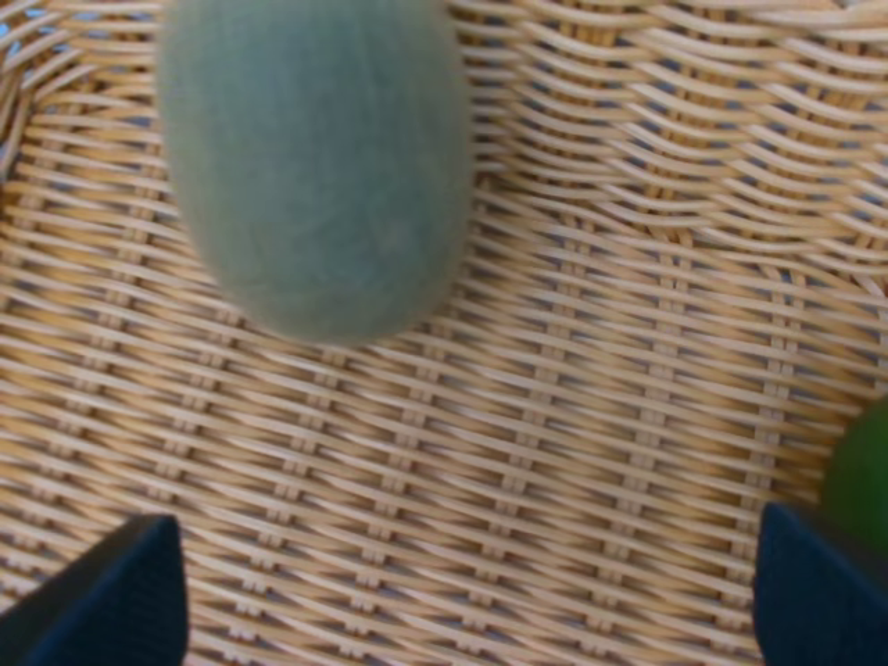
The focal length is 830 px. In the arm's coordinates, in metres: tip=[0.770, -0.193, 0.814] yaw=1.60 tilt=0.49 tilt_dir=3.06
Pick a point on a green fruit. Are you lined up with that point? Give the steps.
Green fruit: at (855, 486)
Going straight down, the gripper lands at: (446, 507)
Gap right in the picture ≈ 0.082 m
Gap up in the picture ≈ 0.006 m
Picture right, in the arm's axes = (cos(yaw), sin(yaw)) = (cos(1.60), sin(1.60)) = (-0.029, 1.000)
Picture up, in the arm's axes = (-sin(yaw), cos(yaw)) = (-1.000, -0.029)
Move = gap right * picture right + gap up * picture up = 0.082 * (-0.029, 1.000) + 0.006 * (-1.000, -0.029) = (-0.008, 0.082) m
Goal = tip + move = (0.770, -0.193) + (-0.008, 0.082) = (0.762, -0.111) m
Distance to move = sqrt((-0.008)^2 + 0.082^2) = 0.082 m
Lined up (within 0.02 m)? 0.082 >= 0.02, so no
